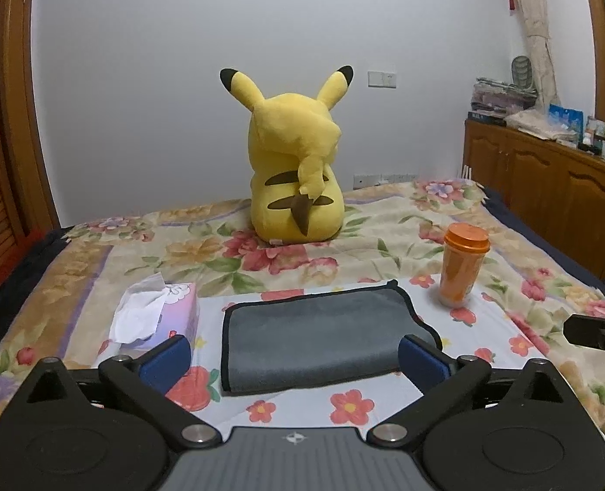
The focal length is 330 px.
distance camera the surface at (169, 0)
Approx. 1190 millimeters
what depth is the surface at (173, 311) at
Approx. 425 millimeters
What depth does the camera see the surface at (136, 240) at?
Approx. 804 millimeters
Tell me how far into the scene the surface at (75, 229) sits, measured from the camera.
Approx. 824 millimeters
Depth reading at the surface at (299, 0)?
Approx. 1324 millimeters
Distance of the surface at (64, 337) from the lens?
Approx. 445 millimeters
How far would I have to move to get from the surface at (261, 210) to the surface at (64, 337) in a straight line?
Approx. 512 millimeters
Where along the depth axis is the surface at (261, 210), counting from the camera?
Approx. 754 millimeters
